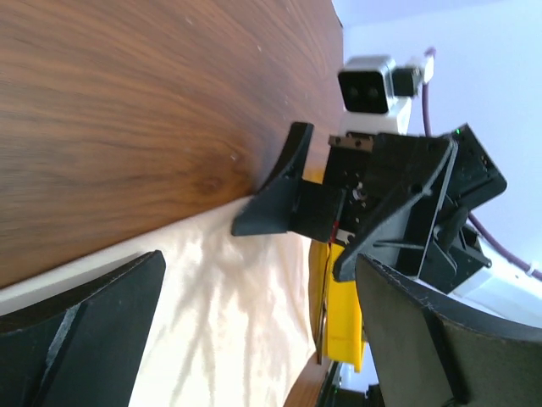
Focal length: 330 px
the cloth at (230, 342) lateral side vs the fingertips:
left
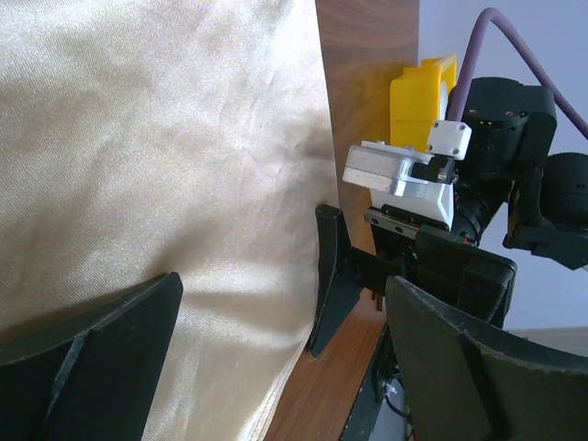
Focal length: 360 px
the cloth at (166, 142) lateral side vs the fingertips:
left
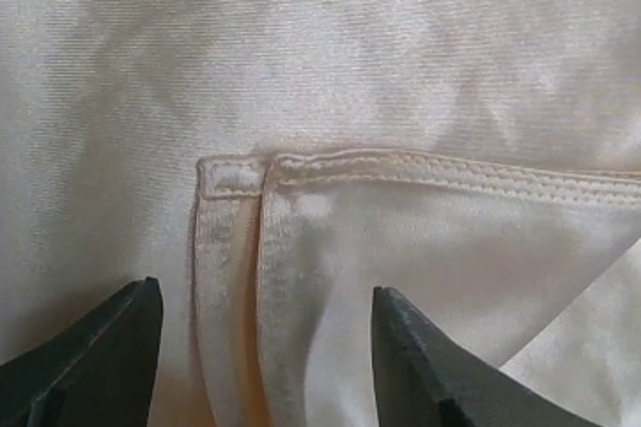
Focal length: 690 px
the cloth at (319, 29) lateral side vs the fingertips:
right
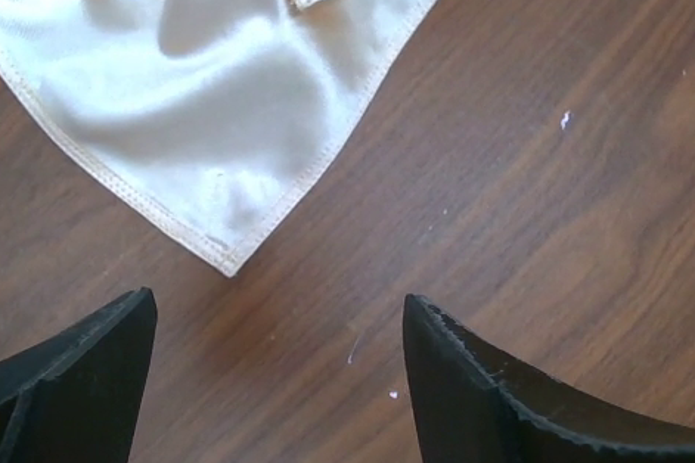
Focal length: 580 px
the cloth at (199, 19) lateral side vs the fingertips:
left
